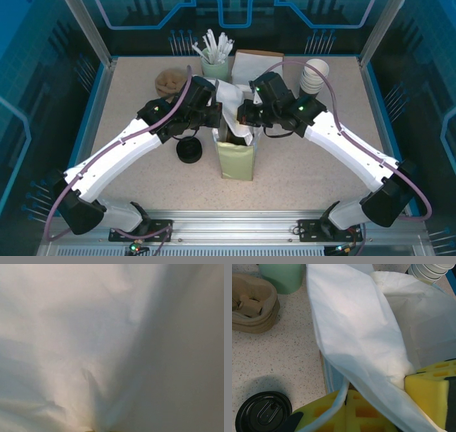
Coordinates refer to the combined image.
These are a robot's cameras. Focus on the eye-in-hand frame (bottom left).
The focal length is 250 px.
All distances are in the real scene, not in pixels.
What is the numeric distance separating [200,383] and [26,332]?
8.8 centimetres

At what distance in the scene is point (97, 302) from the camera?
11.0 cm

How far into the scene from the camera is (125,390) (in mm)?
98

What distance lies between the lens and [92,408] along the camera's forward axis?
9.2 cm

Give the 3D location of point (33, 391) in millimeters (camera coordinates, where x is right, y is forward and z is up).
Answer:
(-34, 110, -19)

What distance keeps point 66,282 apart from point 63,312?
1.5cm

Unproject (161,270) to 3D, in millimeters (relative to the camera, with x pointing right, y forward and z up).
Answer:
(20, 103, 31)

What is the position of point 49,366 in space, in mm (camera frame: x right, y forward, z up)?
(-27, 110, -8)

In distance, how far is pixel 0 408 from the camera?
0.367 ft

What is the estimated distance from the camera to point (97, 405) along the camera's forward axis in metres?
0.092

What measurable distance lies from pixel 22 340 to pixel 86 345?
0.035m

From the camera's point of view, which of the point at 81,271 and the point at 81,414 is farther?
the point at 81,271

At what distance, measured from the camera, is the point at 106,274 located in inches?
4.36

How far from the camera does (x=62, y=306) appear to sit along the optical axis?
4.56 inches

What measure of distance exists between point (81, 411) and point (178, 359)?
0.171 ft

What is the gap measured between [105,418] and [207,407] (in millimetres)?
62

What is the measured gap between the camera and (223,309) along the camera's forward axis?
132 millimetres

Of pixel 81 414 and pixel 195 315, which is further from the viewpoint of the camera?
pixel 195 315

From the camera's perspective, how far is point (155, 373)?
11.1 cm

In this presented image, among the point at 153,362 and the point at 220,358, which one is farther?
the point at 220,358

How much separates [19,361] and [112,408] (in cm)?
5.1
